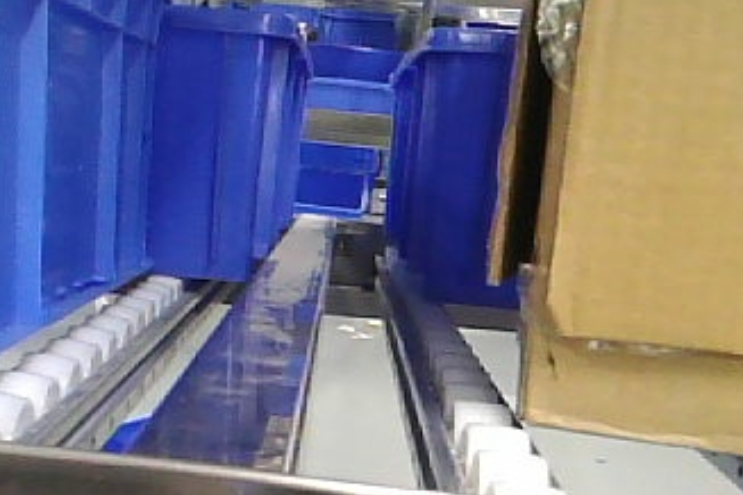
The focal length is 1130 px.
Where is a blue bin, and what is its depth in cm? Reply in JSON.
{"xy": [455, 82], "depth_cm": 69.4}
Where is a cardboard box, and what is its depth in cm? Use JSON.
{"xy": [737, 189], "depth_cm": 38.5}
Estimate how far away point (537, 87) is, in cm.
41.0
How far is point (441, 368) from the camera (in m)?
0.465
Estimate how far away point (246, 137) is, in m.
0.699
